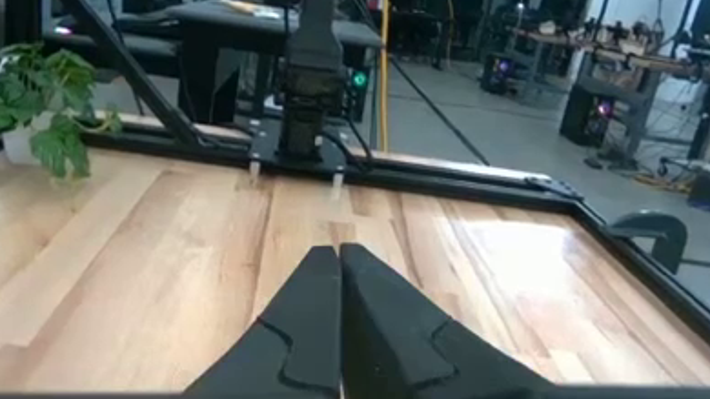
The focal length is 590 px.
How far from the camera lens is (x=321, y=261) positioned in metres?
0.095

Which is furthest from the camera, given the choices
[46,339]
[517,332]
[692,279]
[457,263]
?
[692,279]

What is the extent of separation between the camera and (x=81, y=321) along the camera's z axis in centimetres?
39.5

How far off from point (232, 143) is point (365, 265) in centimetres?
73.4

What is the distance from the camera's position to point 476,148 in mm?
4556

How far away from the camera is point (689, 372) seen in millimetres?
497

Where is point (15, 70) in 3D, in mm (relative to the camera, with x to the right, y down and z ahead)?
(-374, -142, 601)

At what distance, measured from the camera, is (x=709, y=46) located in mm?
4830

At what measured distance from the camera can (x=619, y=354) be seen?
50.3 cm

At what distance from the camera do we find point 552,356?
0.479 metres

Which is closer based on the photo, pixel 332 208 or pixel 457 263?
pixel 457 263

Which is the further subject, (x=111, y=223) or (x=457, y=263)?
(x=457, y=263)

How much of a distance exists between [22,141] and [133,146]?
16.4 centimetres

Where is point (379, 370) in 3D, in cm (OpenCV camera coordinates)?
(0.3, 2.1, 7.6)

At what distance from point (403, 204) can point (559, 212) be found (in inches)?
8.72

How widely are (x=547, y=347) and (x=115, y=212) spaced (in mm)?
407

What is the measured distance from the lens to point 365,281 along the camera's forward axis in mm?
89

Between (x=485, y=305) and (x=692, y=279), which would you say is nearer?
(x=485, y=305)

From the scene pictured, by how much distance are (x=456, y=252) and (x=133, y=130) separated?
17.69 inches

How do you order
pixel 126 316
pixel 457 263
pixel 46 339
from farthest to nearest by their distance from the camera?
pixel 457 263 → pixel 126 316 → pixel 46 339

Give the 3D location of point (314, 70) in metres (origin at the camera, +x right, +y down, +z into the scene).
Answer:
(-0.051, -0.158, 0.715)

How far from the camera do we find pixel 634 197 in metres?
4.122

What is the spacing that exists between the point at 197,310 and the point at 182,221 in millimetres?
162
